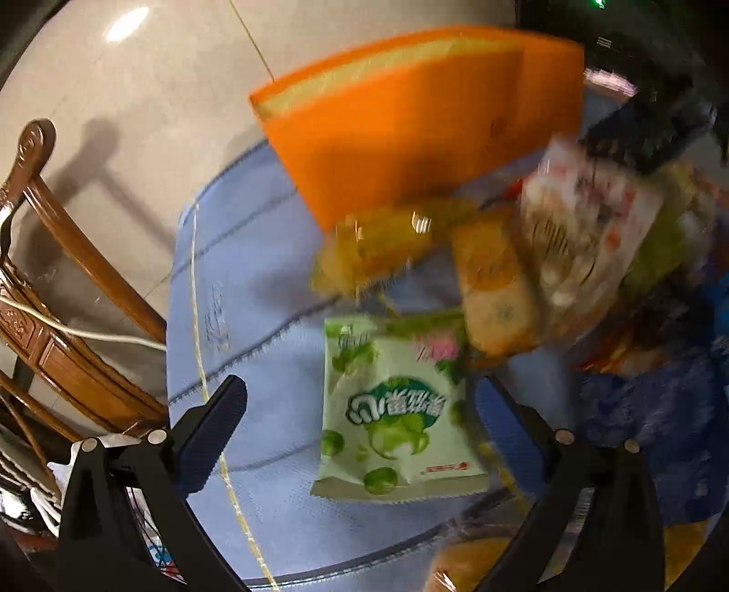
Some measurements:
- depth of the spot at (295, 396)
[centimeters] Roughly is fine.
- 18cm or so.
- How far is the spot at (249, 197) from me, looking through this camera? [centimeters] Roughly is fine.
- About 34cm from the camera.
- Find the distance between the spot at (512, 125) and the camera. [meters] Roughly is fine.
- Roughly 0.18m from the viewpoint.
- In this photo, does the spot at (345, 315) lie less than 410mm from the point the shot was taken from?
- Yes.
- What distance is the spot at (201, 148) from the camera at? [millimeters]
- I'd say 324mm.
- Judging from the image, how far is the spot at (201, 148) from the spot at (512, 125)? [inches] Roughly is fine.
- Estimated: 16in.
